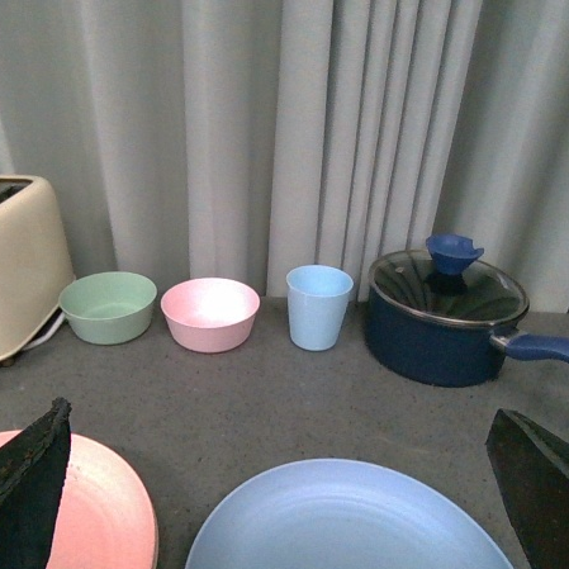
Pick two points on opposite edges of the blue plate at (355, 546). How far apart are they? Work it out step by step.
Physical span ~ 20.9 cm
Opposite edges: (198, 533), (485, 533)
Span in the image = 485 - 198 = 287 px
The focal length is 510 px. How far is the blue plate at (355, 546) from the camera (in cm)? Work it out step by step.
Distance from the camera = focal length * physical span / span in the image = 510 * 20.9 / 287 = 37.1 cm
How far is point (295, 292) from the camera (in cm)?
57.1
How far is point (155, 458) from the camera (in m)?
0.46
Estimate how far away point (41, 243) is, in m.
0.61
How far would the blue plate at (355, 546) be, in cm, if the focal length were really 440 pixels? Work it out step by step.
Distance from the camera = focal length * physical span / span in the image = 440 * 20.9 / 287 = 32.0 cm
